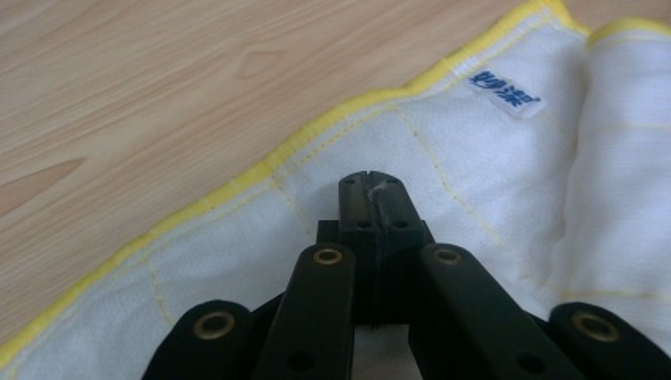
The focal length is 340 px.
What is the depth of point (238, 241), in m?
0.095
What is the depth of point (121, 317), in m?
0.086
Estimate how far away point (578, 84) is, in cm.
13.0
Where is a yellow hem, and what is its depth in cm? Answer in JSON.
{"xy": [458, 59], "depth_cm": 13.5}
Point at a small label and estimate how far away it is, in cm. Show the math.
Location: (502, 91)
Endpoints: (474, 75), (535, 112)
Span in pixels = sqrt((535 - 474)**2 + (112 - 75)**2) = 71 px
Real span ~ 2.6 cm
Distance from the camera = focal length * real span / span in pixels = 340 * 2.6 / 71 = 12.5 cm
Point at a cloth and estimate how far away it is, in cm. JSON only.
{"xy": [521, 138], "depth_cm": 12.1}
